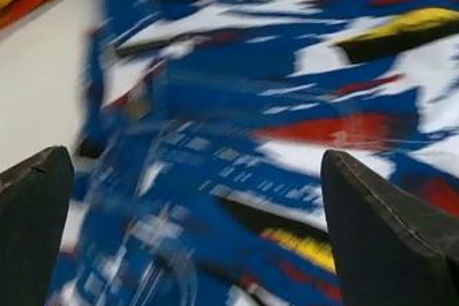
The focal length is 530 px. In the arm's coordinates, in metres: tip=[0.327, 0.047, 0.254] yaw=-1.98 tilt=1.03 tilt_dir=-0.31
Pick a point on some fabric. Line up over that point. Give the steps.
Fabric: at (399, 3)
Going straight down, the gripper lands at: (262, 170)
Offset right in the image ≈ 0.096 m
Offset up in the image ≈ 0.115 m
Image right, in the arm's axes = (cos(yaw), sin(yaw)) = (cos(-1.98), sin(-1.98)) = (-0.398, -0.917)
Image up, in the arm's axes = (-sin(yaw), cos(yaw)) = (0.917, -0.398)
Move = offset right × image right + offset up × image up = 0.096 × (-0.398, -0.917) + 0.115 × (0.917, -0.398) = (0.067, -0.134) m
Goal = tip + move = (0.327, 0.047) + (0.067, -0.134) = (0.394, -0.087) m
Length of the move = √(0.067² + (-0.134)²) = 0.150 m
Lined up already (within 0.02 m)? 0.150 ≥ 0.02, so no
